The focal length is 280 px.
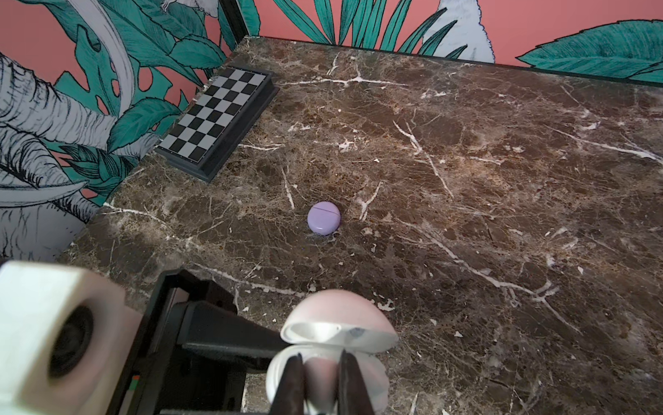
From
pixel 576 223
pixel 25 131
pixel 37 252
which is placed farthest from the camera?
pixel 37 252

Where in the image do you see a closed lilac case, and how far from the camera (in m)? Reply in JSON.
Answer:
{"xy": [324, 218], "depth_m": 0.414}

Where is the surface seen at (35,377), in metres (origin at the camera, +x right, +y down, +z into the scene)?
(-0.068, 0.037, 0.061)

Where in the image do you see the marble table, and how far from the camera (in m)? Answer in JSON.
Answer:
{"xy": [528, 166], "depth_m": 0.427}

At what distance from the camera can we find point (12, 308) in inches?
2.52

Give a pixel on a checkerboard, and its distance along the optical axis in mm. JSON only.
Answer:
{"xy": [218, 118], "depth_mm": 537}

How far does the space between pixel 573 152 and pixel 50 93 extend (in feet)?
2.71

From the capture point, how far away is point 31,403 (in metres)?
0.06

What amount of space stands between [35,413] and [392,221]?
0.39 m

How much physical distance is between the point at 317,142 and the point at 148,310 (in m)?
0.41

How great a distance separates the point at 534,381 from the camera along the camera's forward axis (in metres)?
0.31

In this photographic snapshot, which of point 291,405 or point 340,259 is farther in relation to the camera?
point 340,259

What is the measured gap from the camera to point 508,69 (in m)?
0.52

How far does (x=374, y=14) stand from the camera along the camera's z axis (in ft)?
1.94

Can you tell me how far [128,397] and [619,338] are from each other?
443 mm

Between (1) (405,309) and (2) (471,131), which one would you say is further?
(2) (471,131)

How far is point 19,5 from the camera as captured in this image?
1.290 ft

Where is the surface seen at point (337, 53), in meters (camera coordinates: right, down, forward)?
(0.010, -0.321, 0.631)

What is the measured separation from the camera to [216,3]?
0.69 m

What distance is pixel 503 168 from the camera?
1.417 feet

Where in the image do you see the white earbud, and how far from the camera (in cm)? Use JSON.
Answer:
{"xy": [319, 397], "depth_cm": 9.3}
